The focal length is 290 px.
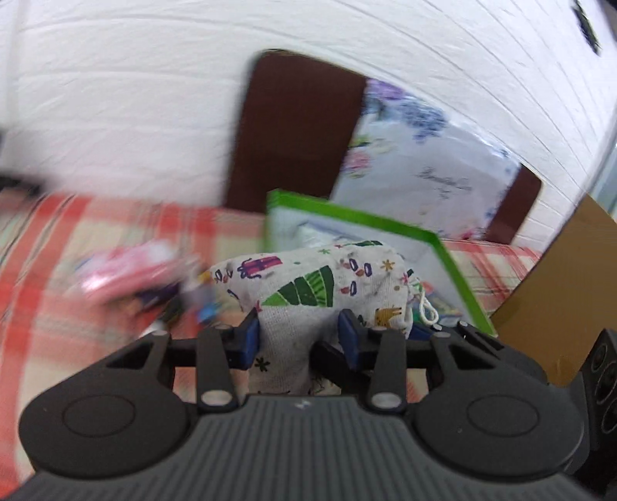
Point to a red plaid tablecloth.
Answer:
(46, 270)

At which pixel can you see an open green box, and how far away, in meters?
(363, 227), 0.409 meters

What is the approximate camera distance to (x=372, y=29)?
1.035 feet

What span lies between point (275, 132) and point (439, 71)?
0.988 feet

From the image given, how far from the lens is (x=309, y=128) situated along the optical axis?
38.1 centimetres

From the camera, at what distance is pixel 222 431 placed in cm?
4.9

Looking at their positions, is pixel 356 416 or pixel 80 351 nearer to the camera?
pixel 356 416

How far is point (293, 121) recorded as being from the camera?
371 mm

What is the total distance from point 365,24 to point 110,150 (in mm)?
409

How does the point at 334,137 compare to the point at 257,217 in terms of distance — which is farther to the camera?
the point at 257,217

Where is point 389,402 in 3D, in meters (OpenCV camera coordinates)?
(0.021, 0.036, 0.058)

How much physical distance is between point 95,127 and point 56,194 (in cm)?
11.9

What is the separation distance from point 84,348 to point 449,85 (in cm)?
62.0

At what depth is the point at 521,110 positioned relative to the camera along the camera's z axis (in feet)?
1.498

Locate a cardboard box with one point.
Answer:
(559, 293)

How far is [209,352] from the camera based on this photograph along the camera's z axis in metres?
0.081

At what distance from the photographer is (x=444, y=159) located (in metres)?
0.469

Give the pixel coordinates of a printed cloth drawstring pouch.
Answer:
(309, 278)

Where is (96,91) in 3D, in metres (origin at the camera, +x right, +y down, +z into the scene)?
(-0.275, -0.213, 0.272)

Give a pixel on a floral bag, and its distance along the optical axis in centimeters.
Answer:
(420, 162), 46.0 centimeters

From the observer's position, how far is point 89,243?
0.904 ft

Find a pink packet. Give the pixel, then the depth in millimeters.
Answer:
(127, 270), 222 millimeters

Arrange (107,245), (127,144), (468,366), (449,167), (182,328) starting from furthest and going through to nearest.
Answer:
(449,167) → (127,144) → (107,245) → (182,328) → (468,366)
